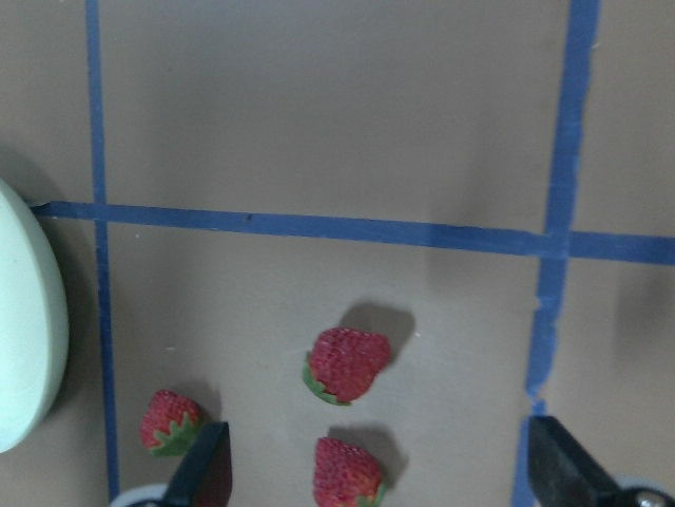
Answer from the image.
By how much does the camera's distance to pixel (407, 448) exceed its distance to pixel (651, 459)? ~4 centimetres
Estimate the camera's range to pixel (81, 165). ~28 centimetres
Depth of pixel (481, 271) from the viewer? ~20 centimetres
